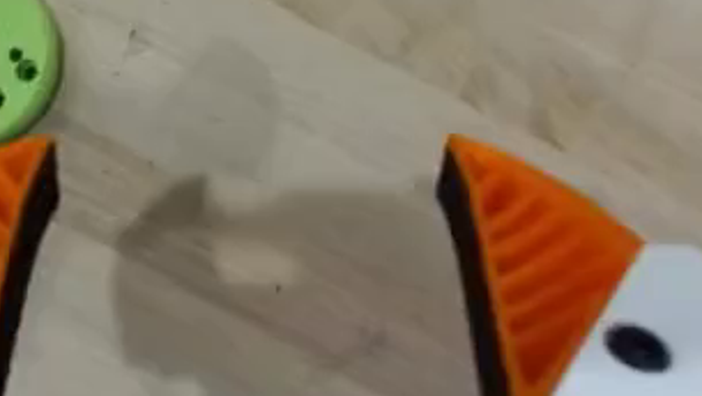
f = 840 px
measured depth of the spot at (311, 148) (centimeters) = 42
the spot at (242, 95) distance from lens (centimeters) = 42
the spot at (265, 298) depth from viewpoint (centimeters) = 42
the spot at (81, 381) depth (centimeters) = 41
